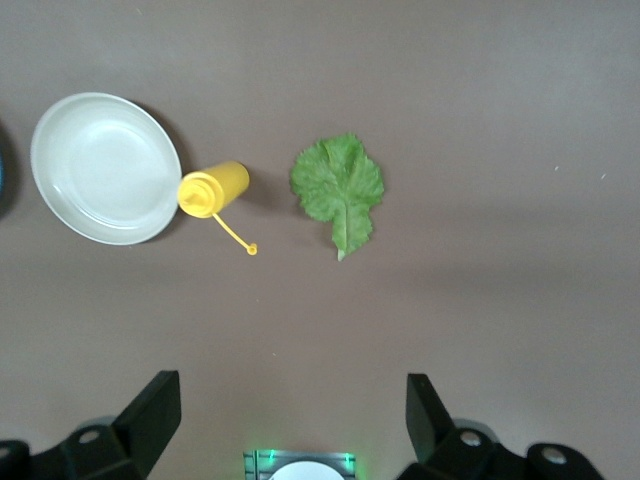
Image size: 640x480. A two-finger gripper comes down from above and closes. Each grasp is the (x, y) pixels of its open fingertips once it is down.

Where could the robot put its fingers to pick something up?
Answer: [[175, 207], [244, 193]]

